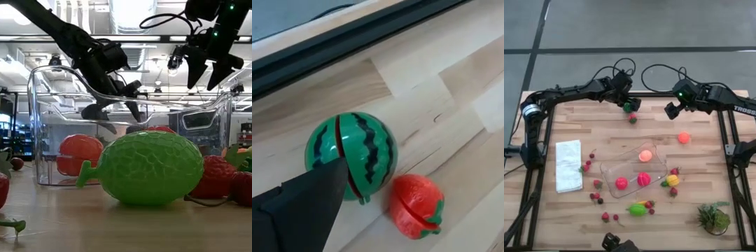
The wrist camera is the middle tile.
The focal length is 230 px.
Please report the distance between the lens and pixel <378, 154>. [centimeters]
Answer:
approximately 15.4cm
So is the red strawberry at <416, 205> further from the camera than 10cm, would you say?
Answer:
yes
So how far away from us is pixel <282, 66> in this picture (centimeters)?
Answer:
approximately 18.3cm
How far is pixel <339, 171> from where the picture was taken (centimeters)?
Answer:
approximately 9.9cm
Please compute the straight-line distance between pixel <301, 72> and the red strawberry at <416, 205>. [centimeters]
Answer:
approximately 13.5cm
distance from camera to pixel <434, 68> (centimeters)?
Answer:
approximately 22.7cm
